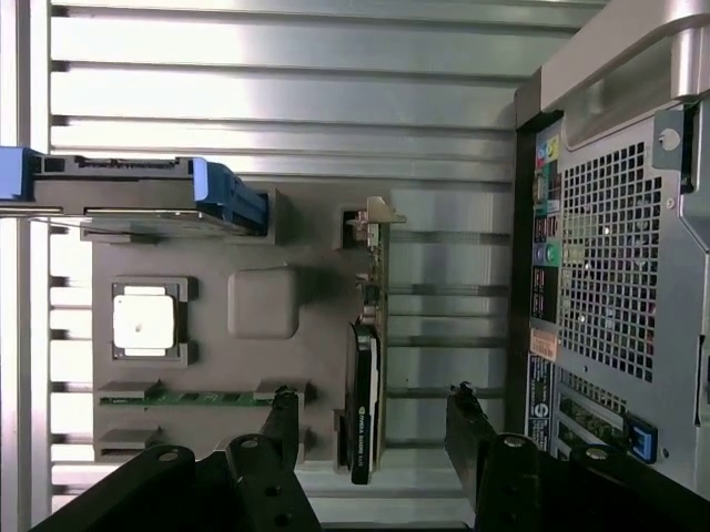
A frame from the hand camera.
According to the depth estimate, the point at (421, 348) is 33.3cm from the camera.
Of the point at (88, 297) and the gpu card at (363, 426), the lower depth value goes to the gpu card at (363, 426).
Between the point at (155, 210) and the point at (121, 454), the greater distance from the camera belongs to the point at (121, 454).
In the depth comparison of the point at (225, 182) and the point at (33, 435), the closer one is the point at (225, 182).
